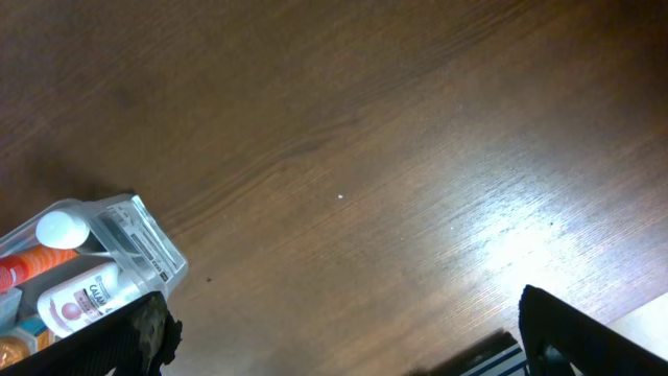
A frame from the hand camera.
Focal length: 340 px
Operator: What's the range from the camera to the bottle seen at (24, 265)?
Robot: 303mm
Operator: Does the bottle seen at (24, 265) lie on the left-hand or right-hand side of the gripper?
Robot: left
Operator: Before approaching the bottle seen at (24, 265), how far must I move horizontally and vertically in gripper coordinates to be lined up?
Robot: left: 278mm and down: 119mm
